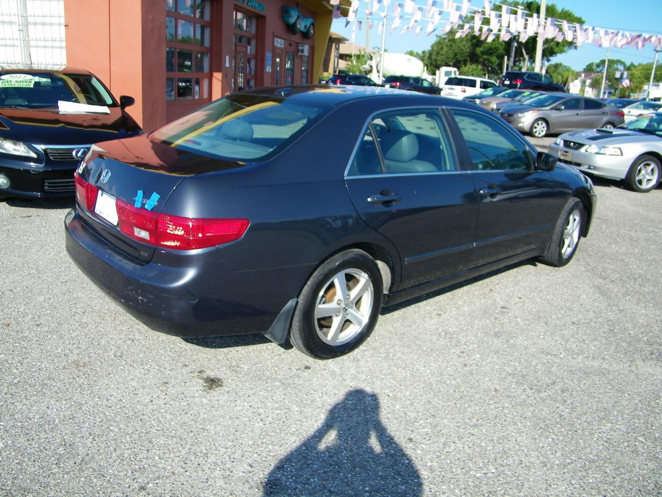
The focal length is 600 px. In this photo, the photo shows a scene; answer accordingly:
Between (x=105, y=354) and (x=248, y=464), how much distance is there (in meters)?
1.35

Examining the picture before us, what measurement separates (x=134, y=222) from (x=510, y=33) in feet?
82.0

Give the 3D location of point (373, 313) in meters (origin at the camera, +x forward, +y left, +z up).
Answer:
(3.87, -0.27, -0.42)

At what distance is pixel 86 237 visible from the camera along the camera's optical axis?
3.66 m

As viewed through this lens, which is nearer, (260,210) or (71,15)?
(260,210)

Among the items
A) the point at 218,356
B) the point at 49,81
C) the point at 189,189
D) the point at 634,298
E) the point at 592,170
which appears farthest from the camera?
the point at 592,170

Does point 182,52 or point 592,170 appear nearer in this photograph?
point 592,170

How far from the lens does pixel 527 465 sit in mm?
2895

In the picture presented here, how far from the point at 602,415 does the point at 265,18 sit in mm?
17794

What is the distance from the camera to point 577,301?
5152mm

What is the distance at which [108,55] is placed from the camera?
1114 cm

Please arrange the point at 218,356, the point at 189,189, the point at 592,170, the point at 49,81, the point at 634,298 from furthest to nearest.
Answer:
the point at 592,170 → the point at 49,81 → the point at 634,298 → the point at 218,356 → the point at 189,189

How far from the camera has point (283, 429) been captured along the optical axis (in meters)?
3.03

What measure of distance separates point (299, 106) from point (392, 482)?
2.36 meters

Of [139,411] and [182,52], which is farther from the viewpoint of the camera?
[182,52]

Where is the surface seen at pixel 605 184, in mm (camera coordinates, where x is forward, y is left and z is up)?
(11945, -5474, 1280)

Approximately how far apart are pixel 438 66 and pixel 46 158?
7372 cm

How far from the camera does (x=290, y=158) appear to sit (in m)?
3.37

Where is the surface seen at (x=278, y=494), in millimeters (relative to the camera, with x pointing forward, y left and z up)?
(2561, 223, -1051)

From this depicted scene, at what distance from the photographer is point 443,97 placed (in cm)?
446

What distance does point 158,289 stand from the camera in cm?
306

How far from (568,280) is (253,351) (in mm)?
3318

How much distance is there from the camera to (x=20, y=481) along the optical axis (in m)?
2.50
